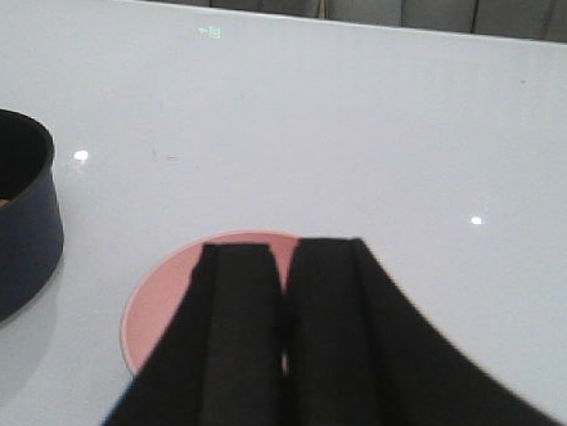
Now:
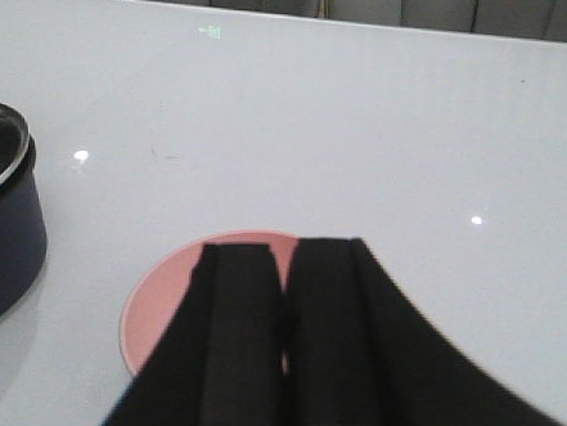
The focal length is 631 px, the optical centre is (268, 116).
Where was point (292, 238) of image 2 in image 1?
[292, 239]
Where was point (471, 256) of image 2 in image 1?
[471, 256]
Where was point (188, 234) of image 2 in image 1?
[189, 235]
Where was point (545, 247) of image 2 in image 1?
[545, 247]
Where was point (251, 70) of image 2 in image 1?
[251, 70]
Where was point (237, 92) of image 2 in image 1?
[237, 92]
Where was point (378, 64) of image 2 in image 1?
[378, 65]
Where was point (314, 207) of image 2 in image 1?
[314, 208]
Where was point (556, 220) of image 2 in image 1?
[555, 221]
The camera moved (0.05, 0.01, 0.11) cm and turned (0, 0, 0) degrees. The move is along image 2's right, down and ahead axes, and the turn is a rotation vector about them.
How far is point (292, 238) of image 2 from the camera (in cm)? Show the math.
In image 1: (292, 239)
Lens distortion: small
Without the rotation = (292, 239) rotated by (0, 0, 0) degrees = (292, 239)
Parallax in y = 239 − 238 = 1 px, too small to triangulate
Depth by eye ≈ 39.9 cm
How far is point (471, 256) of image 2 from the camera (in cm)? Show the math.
In image 1: (471, 256)
Lens distortion: small
Without the rotation = (471, 256) rotated by (0, 0, 0) degrees = (471, 256)
Parallax in x = 471 − 471 = 0 px, too small to triangulate
Depth by eye ≈ 46.5 cm
